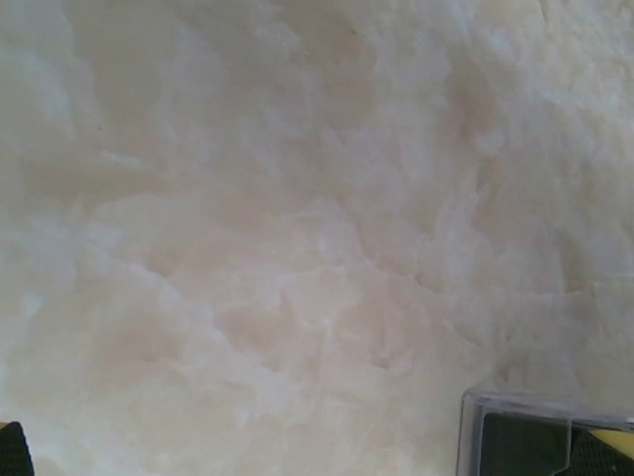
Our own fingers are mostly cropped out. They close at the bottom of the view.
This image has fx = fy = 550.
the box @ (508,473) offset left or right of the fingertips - Right 10.4 centimetres
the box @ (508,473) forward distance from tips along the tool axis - 12.8 centimetres
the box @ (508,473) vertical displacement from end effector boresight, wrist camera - Down 14.5 centimetres
